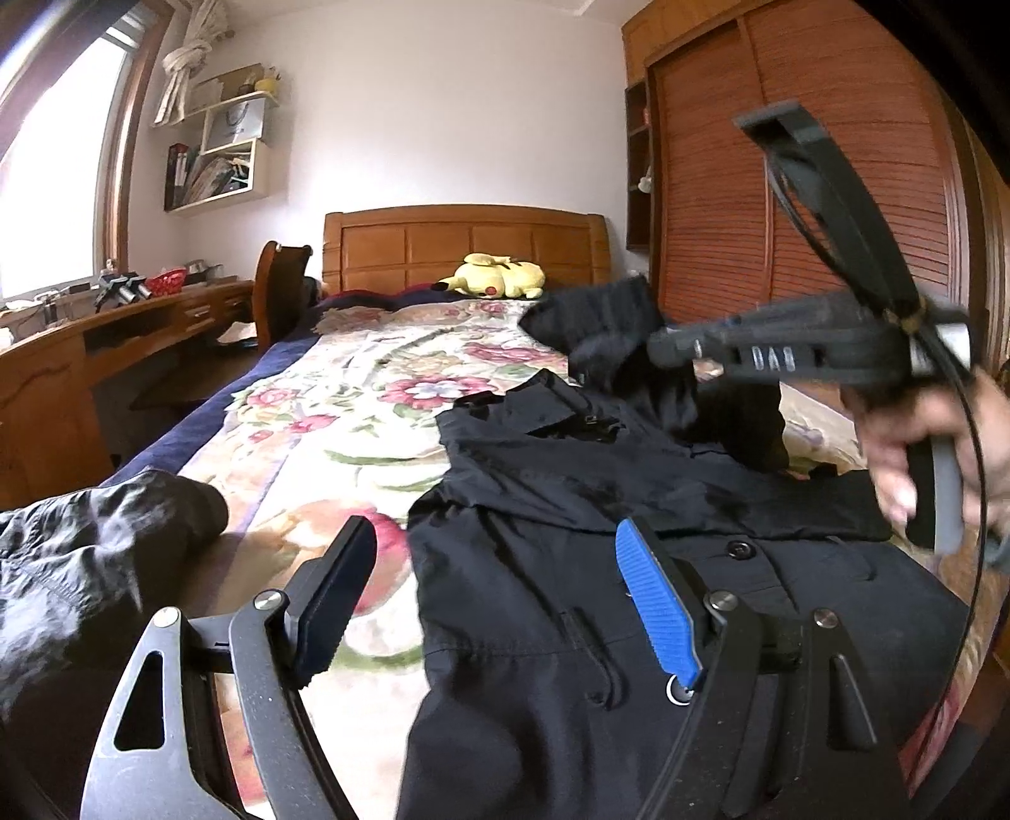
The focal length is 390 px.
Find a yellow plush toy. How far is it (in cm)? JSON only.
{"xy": [499, 278], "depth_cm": 154.5}
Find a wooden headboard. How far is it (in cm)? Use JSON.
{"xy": [461, 243], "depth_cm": 166.7}
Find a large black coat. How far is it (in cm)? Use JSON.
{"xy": [569, 568], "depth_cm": 27.2}
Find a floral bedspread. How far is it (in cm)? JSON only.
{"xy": [354, 404], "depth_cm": 60.4}
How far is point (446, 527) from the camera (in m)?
0.31
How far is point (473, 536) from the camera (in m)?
0.29
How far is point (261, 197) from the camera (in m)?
1.43
